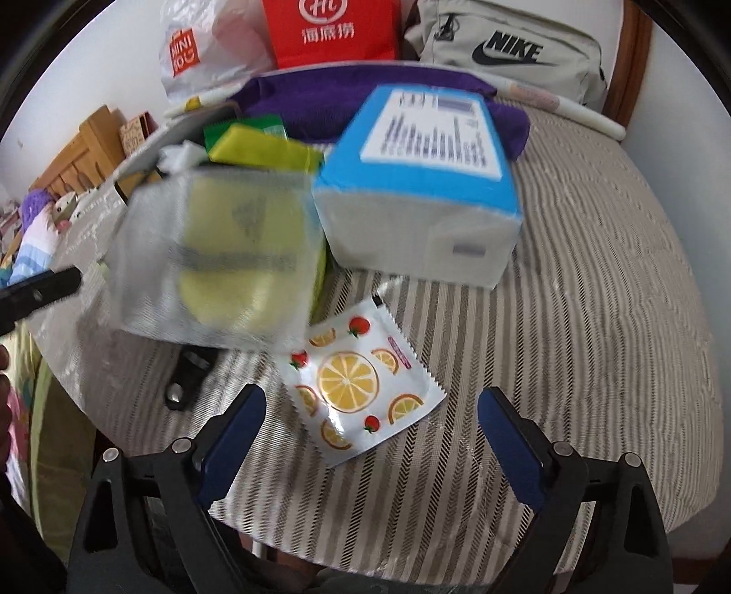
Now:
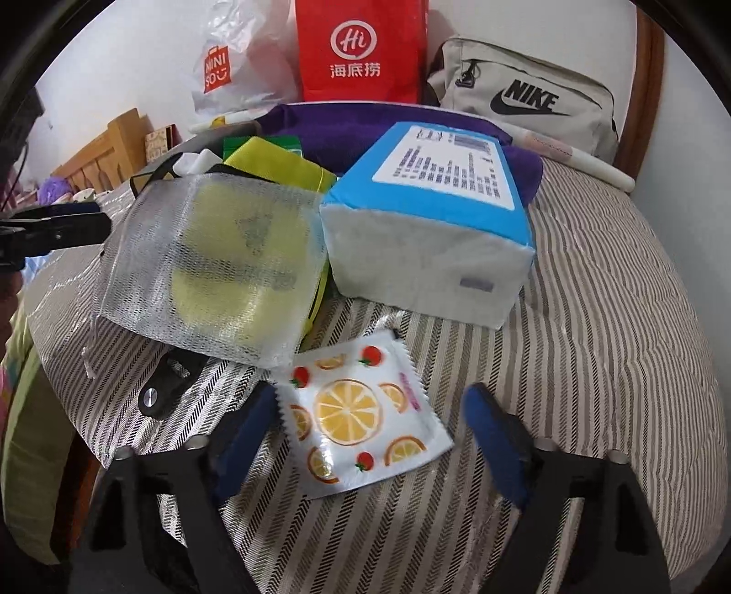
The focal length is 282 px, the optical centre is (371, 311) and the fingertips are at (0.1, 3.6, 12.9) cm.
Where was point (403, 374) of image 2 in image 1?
[392, 338]
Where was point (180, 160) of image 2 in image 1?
[162, 156]
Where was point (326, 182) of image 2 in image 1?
[314, 160]
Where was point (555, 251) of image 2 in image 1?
[545, 205]
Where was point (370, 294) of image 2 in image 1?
[369, 265]
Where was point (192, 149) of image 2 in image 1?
[172, 140]
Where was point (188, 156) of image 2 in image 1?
[170, 152]
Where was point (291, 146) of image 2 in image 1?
[273, 126]
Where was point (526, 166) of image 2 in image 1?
[512, 122]
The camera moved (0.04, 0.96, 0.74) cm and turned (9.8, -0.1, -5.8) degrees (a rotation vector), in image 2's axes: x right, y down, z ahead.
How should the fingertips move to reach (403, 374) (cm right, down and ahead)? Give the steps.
Same point in image 1: (392, 338)
Lens distortion: too large to triangulate
Depth by eye ≈ 12.3 cm
Right of the camera = (x - centre x) × depth / focal length = (403 - 371) × 12.3 / 282 = 1.4 cm
Down from the camera = (y - centre y) × depth / focal length = (374 - 311) × 12.3 / 282 = 2.7 cm
From the fingertips = (right, down, depth) - fingertips = (1.4, 2.7, 12.3) - (0.1, 3.6, 12.9) = (1.3, -0.9, -0.6) cm
Would closing now pinch that exact spot? yes
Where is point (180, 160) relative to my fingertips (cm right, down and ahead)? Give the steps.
Same point in image 1: (162, 156)
Lens distortion: too large to triangulate
Depth by eye ≈ 14.5 cm
Right of the camera ≈ -13.7 cm
Down from the camera ≈ -10.8 cm
From the fingertips = (right, down, depth) - fingertips = (-13.7, -10.8, 14.5) - (0.1, 3.6, 12.9) = (-13.8, -14.4, 1.6) cm
Would closing now pinch that exact spot? no
